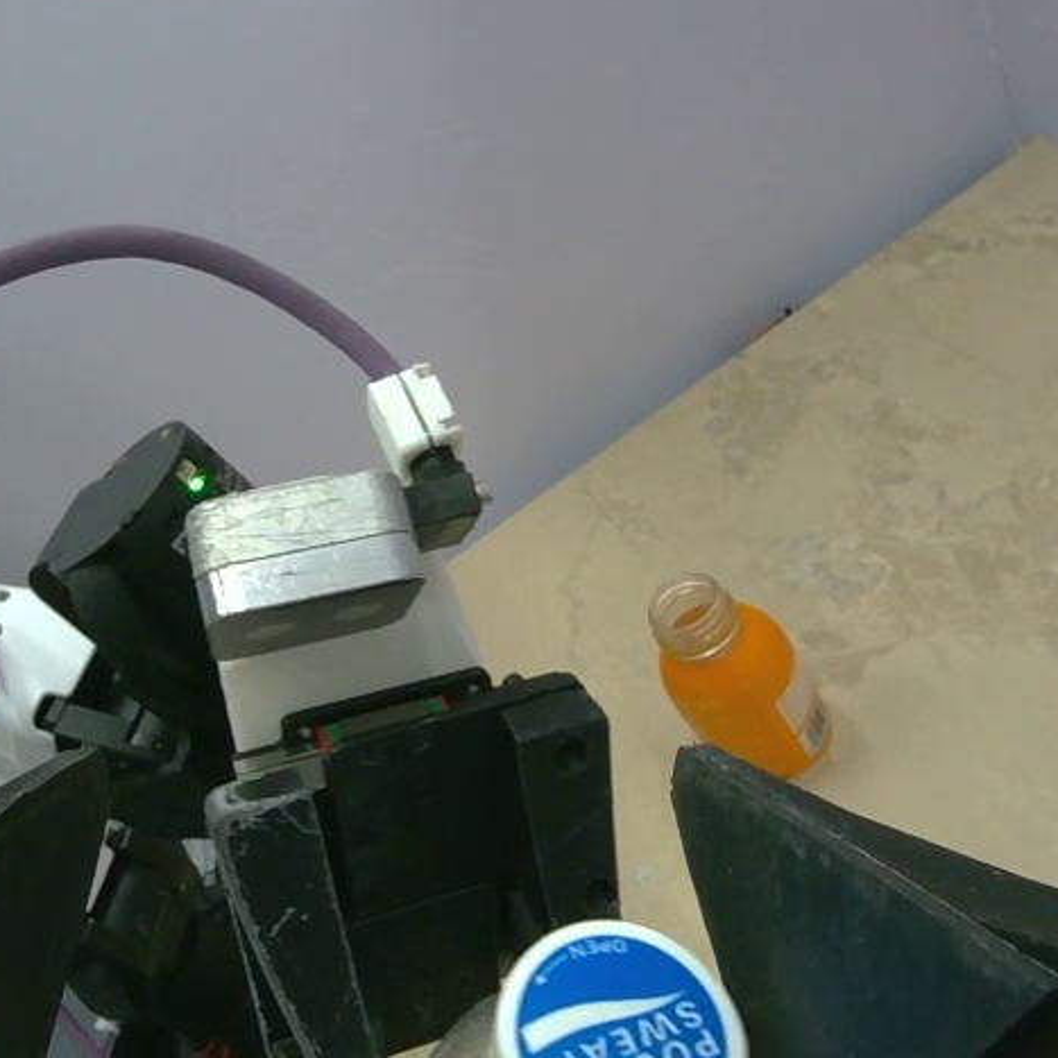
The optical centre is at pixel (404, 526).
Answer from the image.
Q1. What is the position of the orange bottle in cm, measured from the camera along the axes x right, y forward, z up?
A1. (15.4, 45.5, -7.3)

